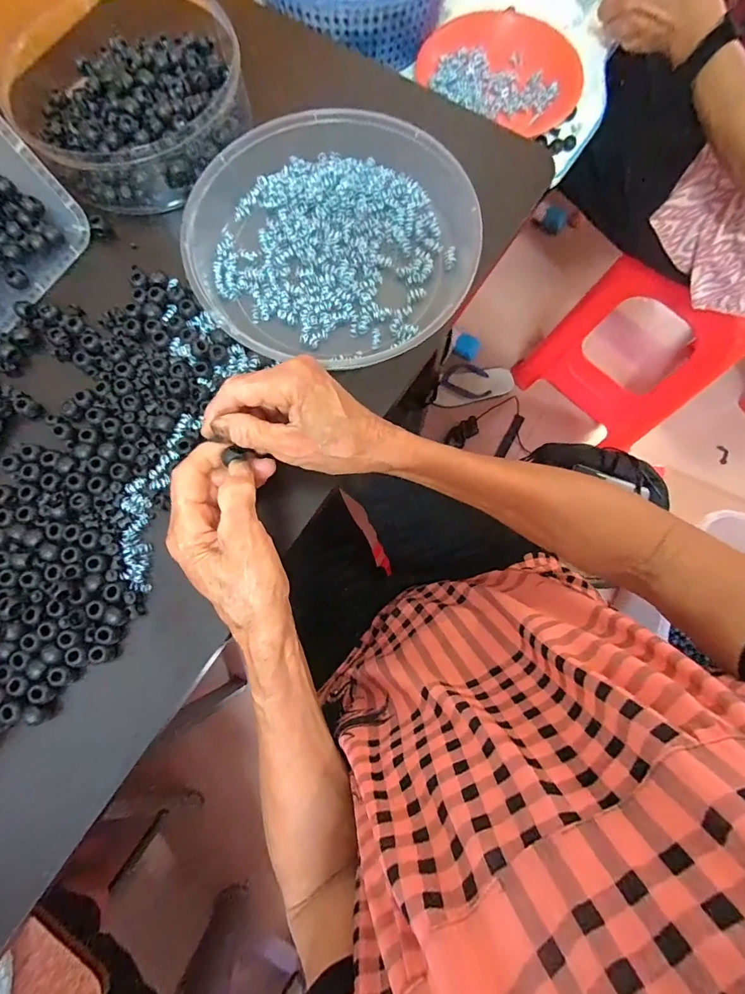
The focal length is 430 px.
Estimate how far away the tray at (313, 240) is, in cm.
35.0
